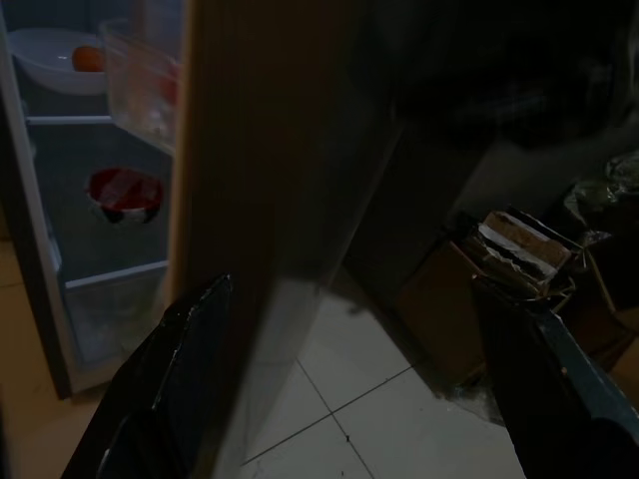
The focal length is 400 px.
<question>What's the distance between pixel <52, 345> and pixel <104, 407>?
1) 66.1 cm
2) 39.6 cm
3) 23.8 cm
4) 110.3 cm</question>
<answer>1</answer>
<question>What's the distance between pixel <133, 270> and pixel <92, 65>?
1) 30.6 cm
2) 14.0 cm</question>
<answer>1</answer>
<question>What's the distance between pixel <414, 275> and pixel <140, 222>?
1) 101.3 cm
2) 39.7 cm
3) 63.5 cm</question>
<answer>3</answer>
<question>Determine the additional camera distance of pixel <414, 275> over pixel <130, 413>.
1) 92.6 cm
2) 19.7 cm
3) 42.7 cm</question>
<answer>1</answer>
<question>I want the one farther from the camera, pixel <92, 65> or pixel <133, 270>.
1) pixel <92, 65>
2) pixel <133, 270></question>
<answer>2</answer>
